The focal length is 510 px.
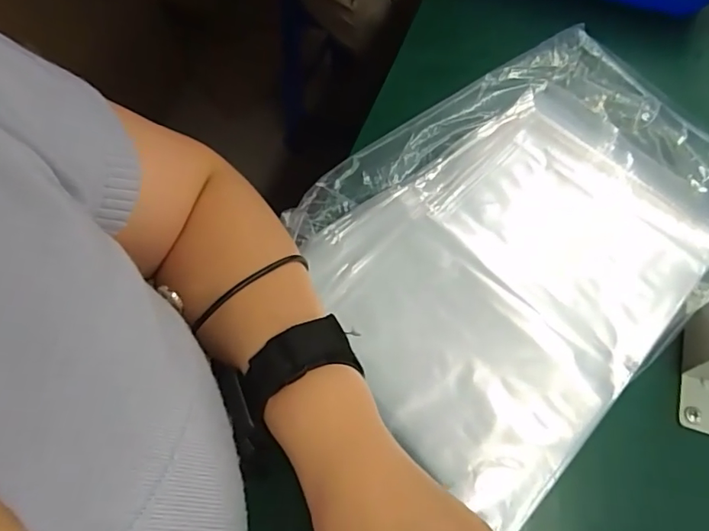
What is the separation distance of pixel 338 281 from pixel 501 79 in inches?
8.93

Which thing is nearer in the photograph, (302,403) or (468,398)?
(302,403)

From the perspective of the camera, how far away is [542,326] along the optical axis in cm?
32.4

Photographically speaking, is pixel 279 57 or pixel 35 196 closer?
pixel 35 196

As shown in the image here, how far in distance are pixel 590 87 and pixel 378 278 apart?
255 millimetres

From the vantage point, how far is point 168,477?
0.20 metres

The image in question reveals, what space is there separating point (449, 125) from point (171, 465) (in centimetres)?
31.0

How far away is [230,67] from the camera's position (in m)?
1.24

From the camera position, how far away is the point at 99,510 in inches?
7.13

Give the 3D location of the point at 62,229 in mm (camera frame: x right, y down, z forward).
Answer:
(-106, -14, 197)

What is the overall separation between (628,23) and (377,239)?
332 millimetres

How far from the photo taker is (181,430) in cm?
21.1

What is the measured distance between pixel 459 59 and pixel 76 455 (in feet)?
1.31

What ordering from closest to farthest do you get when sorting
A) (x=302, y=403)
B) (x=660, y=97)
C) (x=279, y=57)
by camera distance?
(x=302, y=403)
(x=660, y=97)
(x=279, y=57)

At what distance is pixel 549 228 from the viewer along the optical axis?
0.36 metres

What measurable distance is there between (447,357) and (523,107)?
0.722ft

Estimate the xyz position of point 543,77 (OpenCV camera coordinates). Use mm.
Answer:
(162, -160, 417)

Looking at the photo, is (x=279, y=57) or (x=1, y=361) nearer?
(x=1, y=361)

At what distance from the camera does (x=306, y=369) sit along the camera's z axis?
0.26 meters

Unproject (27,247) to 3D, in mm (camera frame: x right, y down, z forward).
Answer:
(-113, -7, 187)

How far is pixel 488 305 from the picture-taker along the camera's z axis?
1.084 ft

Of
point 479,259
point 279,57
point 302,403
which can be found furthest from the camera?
point 279,57

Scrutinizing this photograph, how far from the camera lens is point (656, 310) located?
1.060 ft
